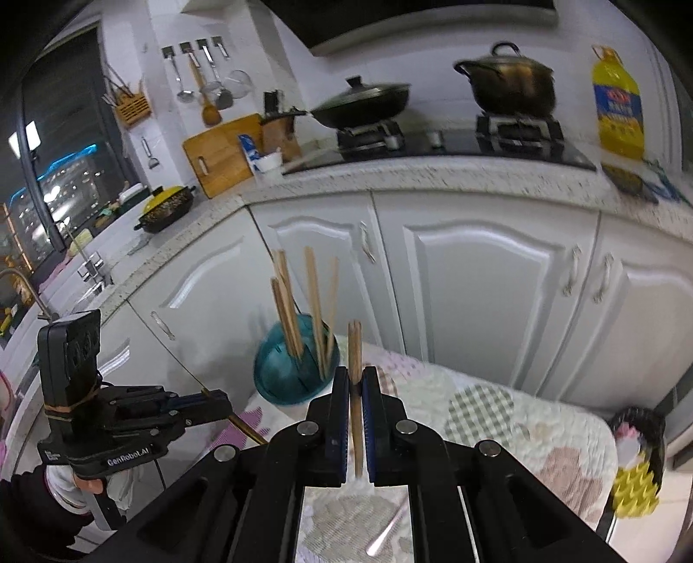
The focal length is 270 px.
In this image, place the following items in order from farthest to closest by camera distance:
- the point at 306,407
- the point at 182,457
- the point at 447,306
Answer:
the point at 182,457
the point at 447,306
the point at 306,407

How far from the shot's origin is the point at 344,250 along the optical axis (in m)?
0.667

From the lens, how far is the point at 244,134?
88.5 centimetres

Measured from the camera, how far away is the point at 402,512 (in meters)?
0.249

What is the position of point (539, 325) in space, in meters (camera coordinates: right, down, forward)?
(0.413, 0.039, 0.471)

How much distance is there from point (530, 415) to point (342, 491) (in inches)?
10.79

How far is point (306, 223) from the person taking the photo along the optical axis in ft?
2.199

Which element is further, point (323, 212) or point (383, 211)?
point (323, 212)

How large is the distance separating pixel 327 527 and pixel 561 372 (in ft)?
2.064

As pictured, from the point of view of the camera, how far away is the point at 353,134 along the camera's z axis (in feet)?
2.192

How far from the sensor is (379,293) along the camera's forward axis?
27.82 inches

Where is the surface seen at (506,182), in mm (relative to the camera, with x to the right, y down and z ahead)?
(238, -189, 320)

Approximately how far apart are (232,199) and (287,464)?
30.99 inches

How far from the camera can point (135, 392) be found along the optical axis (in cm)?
17.1

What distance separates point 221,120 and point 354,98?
2.144 feet

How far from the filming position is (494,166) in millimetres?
320

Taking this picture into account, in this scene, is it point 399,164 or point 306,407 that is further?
point 399,164
